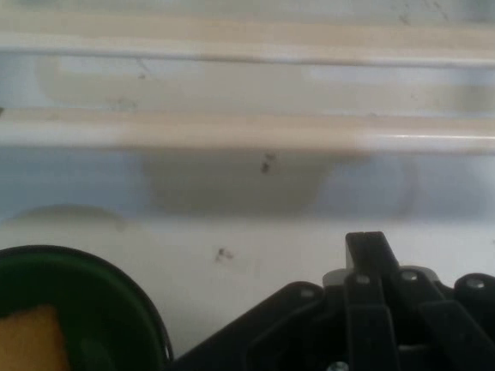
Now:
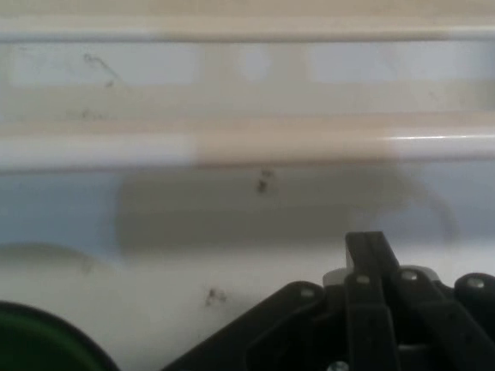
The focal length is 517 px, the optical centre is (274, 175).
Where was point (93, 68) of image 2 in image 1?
[128, 62]
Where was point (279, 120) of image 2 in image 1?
[281, 116]
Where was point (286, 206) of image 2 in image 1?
[285, 185]
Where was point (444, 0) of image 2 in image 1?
[408, 33]
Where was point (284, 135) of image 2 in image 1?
[284, 128]
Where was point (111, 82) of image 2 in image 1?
[144, 74]
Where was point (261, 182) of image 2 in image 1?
[265, 164]
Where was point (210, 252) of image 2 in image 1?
[221, 219]
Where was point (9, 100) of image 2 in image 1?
[58, 85]
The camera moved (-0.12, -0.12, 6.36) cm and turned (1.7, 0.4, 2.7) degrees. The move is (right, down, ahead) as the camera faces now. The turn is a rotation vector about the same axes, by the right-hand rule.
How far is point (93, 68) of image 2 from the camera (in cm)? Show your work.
In image 1: (128, 62)
Lens distortion: small
With the camera's turn undone = (128, 62) rotated by (-1.7, -0.4, -2.7) degrees = (120, 85)
Disparity in x = 120 - 93 = 27 px
Pixels from centre = 120 - 274 = -154 px
Depth = (focal length * move right - pixels from centre * move ahead) / disparity = (517 * (-0.12) - (-154) * 6.36) / 27 = (-62.04 - (-979.44)) / 27 = 917.4 / 27 = 34.0 cm
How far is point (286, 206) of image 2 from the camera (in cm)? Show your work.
In image 1: (285, 185)
Lens distortion: small
With the camera's turn undone = (285, 185) rotated by (-1.7, -0.4, -2.7) degrees = (282, 200)
Disparity in y = 200 - 206 = -6 px, too small to triangulate
Depth by eye ≈ 30.8 cm
